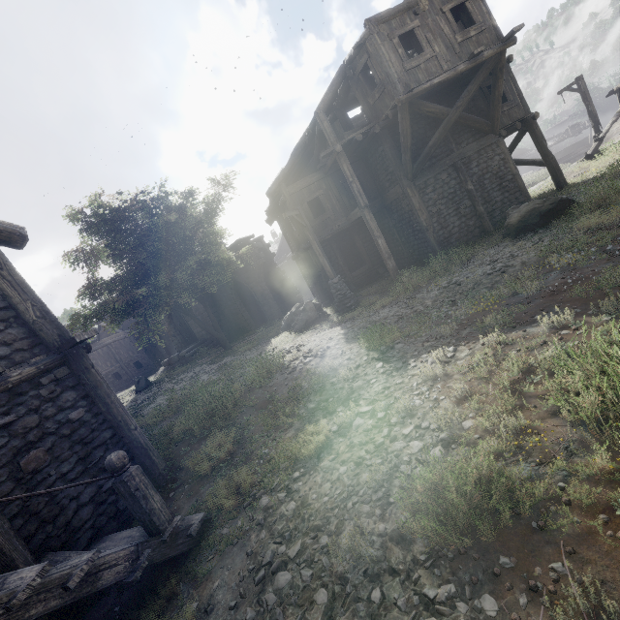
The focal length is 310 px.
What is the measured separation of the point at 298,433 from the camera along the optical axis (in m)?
5.96

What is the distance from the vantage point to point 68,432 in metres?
5.82

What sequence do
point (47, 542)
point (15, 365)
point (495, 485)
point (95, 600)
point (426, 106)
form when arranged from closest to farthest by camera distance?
point (495, 485) → point (95, 600) → point (47, 542) → point (15, 365) → point (426, 106)

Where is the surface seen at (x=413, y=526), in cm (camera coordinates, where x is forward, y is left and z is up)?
(306, -102, -214)

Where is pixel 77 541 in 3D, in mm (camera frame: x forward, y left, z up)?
(5301, 3984, -3951)

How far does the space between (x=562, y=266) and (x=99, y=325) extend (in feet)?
144

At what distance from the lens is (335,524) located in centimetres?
378

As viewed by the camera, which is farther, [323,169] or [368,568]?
[323,169]

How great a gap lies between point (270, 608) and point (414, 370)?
4.38 meters

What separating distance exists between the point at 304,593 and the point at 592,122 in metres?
28.0

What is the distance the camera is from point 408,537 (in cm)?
317

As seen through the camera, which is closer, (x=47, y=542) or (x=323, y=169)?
(x=47, y=542)

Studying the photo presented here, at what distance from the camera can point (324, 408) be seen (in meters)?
6.75

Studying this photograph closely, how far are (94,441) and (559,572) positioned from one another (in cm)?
729

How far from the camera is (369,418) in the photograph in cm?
549

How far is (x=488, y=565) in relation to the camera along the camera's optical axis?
260cm

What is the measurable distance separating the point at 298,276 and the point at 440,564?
34.4 m

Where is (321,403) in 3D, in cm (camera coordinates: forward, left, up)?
(703, -25, -212)

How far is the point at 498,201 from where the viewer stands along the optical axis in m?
14.6

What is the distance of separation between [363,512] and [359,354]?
16.3 feet

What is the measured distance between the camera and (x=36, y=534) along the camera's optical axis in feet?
16.0

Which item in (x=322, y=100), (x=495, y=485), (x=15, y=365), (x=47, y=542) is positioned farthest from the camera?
(x=322, y=100)

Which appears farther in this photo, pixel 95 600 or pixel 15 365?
pixel 15 365
